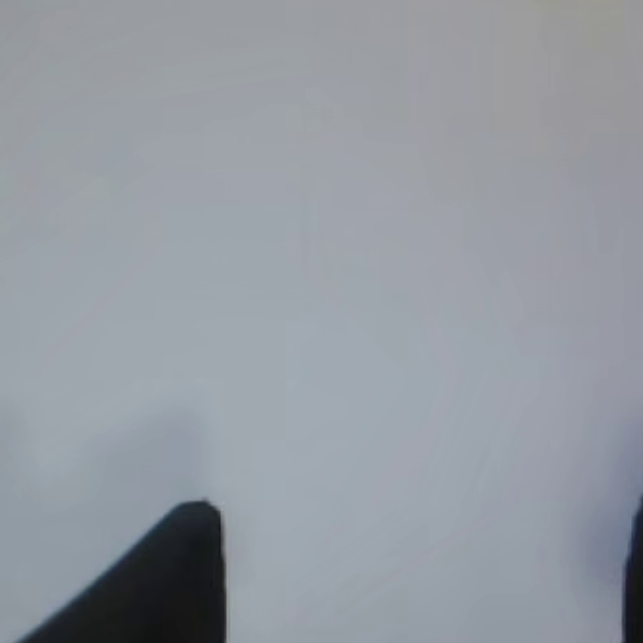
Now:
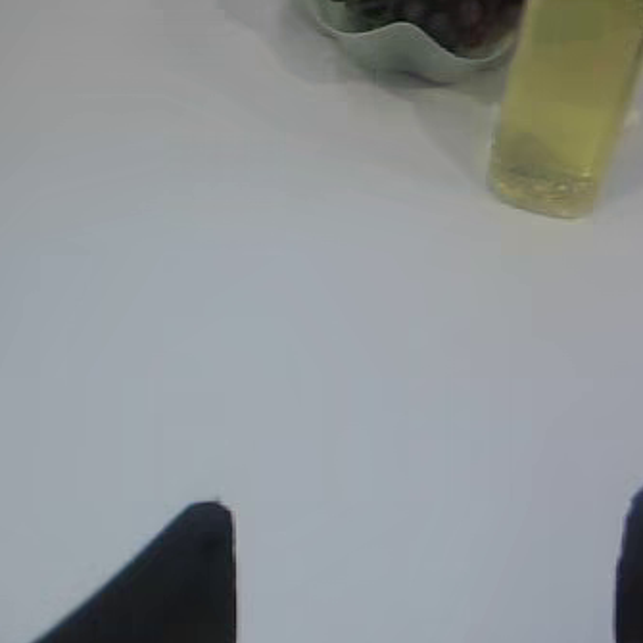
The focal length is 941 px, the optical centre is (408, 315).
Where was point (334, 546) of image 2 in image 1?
[332, 358]
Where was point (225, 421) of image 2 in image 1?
[219, 220]
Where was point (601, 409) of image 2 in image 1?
[619, 217]
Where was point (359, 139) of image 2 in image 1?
out of view
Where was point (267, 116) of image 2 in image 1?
out of view
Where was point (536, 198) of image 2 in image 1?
out of view
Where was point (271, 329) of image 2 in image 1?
[267, 113]
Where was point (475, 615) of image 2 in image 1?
[470, 432]
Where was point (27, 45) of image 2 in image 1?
out of view
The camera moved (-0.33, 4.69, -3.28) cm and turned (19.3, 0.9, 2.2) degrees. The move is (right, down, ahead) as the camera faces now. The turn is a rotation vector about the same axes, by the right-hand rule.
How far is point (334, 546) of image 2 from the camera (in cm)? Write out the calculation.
Same point in image 1: (332, 358)
Lens distortion: small
Corrected for the turn = (332, 358) rotated by (-19.3, -0.9, -2.2) degrees = (319, 697)
Disparity in y = 697 − 546 = 151 px
Pixels from centre = 697 − 315 = 382 px
Depth = (focal length × move down − pixels from centre × move ahead) / disparity = (941 × 4.69 − 382 × (-3.28)) / 151 = (4413.29 − (-1252.96)) / 151 = 5666.25 / 151 = 37.5 cm
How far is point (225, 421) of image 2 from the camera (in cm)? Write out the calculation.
Same point in image 1: (219, 220)
Lens distortion: small
Corrected for the turn = (219, 220) rotated by (-19.3, -0.9, -2.2) degrees = (201, 550)
Disparity in y = 550 − 421 = 129 px
Pixels from centre = 550 − 315 = 235 px
Depth = (focal length × move down − pixels from centre × move ahead) / disparity = (941 × 4.69 − 235 × (-3.28)) / 129 = (4413.29 − (-770.8)) / 129 = 5184.09 / 129 = 40.2 cm
